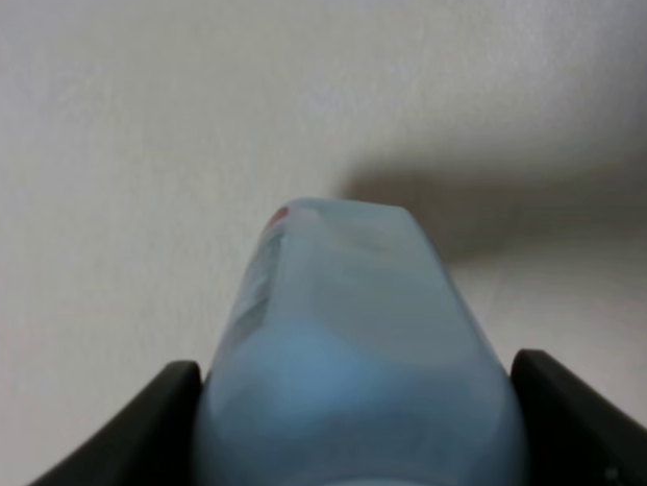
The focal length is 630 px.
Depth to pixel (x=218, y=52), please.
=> 199 mm
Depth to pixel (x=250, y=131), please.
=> 206 mm
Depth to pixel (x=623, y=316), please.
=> 223 mm
